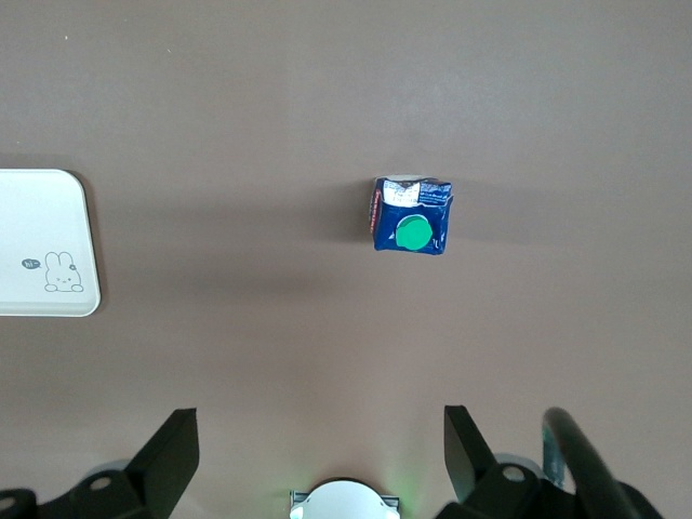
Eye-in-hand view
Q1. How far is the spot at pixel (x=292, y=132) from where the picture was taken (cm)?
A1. 56 centimeters, roughly.

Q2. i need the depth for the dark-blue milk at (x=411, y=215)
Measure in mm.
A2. It's roughly 382 millimeters from the lens.

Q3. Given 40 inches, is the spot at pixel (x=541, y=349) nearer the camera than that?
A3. Yes

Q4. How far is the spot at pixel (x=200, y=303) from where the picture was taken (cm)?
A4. 63 centimeters from the camera.

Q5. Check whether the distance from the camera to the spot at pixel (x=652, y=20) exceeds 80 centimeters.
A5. No

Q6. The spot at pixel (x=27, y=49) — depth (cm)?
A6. That's 54 centimeters.

